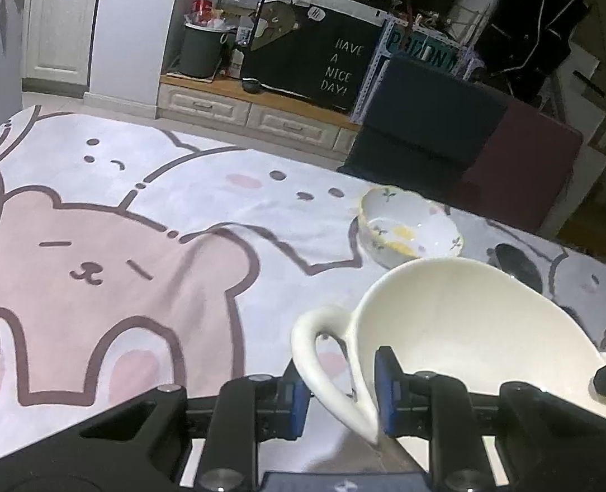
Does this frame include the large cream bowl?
Yes.

